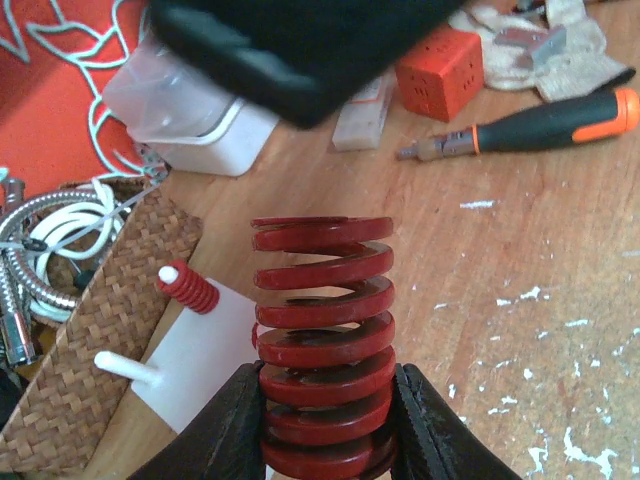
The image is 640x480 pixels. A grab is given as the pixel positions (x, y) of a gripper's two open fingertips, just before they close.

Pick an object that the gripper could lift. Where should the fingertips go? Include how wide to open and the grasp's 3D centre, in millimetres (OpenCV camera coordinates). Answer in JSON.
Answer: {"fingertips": [[522, 43], [562, 59]], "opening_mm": 47, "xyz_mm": [208, -187, 373]}

